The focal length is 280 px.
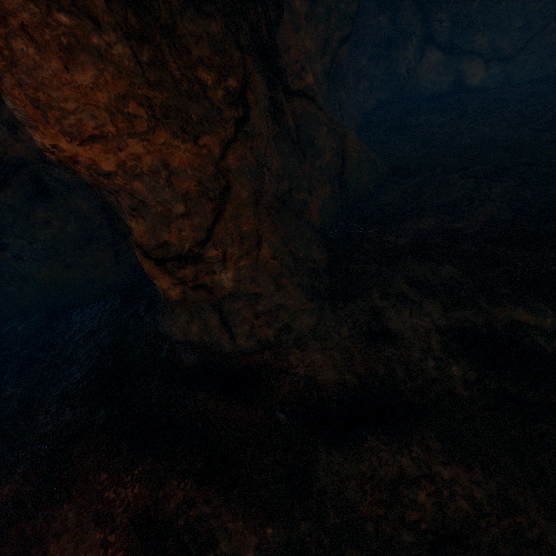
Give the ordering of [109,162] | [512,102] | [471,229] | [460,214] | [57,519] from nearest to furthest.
1. [109,162]
2. [57,519]
3. [471,229]
4. [460,214]
5. [512,102]

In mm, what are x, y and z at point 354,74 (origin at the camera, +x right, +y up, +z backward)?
(2042, 5410, -7383)

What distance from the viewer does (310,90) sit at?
4.24m

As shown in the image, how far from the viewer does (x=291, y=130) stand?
417cm

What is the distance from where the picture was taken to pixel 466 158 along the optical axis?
4.67 metres

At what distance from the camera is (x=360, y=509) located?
1875 millimetres

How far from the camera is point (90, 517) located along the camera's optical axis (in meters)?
2.30

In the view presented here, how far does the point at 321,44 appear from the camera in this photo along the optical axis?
5.41 metres

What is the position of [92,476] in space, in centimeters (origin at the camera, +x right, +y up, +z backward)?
(-169, -181, -254)

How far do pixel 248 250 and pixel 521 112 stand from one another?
6.47 meters

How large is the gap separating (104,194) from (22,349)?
11.8 feet

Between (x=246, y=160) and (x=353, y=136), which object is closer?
(x=246, y=160)

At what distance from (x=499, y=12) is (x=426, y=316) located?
346 inches

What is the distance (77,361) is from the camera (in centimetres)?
381

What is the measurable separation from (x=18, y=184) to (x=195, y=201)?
384 centimetres

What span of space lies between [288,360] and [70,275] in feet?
14.3

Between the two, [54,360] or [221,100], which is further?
[54,360]

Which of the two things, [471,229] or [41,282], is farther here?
[41,282]

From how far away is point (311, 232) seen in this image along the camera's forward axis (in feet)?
11.4

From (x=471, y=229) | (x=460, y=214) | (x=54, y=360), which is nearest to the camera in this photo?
(x=471, y=229)

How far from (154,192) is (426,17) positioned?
29.6 ft

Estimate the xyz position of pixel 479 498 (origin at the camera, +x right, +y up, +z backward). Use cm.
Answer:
(127, -139, -176)

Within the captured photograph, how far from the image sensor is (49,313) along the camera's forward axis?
518cm
